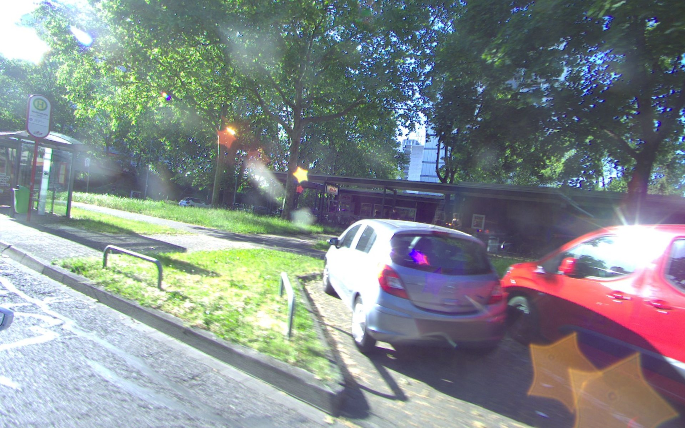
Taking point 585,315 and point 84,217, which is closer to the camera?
point 585,315

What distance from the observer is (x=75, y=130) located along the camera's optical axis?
161 ft

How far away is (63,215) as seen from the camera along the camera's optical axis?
38.7ft

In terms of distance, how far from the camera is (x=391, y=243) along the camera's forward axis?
3.81 m

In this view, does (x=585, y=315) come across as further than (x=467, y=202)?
No

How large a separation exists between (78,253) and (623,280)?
8754mm

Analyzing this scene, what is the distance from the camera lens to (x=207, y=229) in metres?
14.1

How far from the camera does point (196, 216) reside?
55.7ft

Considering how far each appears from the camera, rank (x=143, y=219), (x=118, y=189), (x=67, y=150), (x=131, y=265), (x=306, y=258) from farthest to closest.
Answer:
1. (x=118, y=189)
2. (x=143, y=219)
3. (x=67, y=150)
4. (x=306, y=258)
5. (x=131, y=265)

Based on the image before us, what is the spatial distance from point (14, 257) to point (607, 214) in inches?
948

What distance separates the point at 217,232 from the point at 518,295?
37.3ft

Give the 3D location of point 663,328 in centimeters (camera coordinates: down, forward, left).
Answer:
(92, 322, -292)

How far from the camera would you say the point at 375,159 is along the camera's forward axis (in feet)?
155

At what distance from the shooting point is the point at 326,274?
638cm

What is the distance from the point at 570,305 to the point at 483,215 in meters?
19.0

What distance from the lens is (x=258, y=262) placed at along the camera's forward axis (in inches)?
319

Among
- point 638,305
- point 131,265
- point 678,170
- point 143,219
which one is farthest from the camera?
point 678,170

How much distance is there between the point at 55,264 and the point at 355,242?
508 cm

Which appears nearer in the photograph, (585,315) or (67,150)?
(585,315)

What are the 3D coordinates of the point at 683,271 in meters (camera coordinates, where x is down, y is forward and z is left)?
(0.42, 3.20, -3.08)

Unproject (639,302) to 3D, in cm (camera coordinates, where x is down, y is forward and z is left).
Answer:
(74, 344, -289)

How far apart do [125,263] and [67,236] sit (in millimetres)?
3757

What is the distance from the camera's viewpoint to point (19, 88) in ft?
151
